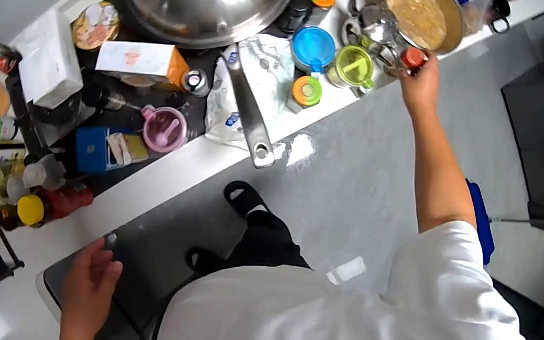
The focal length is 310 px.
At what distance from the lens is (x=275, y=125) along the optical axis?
654 mm

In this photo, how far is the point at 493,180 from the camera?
4.946ft

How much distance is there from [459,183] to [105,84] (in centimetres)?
72.7

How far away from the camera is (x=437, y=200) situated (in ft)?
1.356

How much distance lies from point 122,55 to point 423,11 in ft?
2.284

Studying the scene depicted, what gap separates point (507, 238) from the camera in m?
1.525

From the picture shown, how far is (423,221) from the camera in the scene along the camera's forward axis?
426 mm

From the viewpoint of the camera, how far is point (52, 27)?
0.482 m

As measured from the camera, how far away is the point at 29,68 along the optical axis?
0.478 meters

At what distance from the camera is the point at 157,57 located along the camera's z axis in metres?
0.459

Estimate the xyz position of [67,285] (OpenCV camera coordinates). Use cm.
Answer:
(-28.4, 16.2, 34.0)

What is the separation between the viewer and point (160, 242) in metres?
1.500

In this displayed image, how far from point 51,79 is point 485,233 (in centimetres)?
195.9

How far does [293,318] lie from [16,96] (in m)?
0.851

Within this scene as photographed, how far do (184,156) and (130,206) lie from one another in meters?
0.176

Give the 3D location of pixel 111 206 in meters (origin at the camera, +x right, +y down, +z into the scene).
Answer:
(-0.377, 0.084, 0.652)

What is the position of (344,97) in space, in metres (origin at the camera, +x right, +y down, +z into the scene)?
(0.169, -0.169, 0.690)
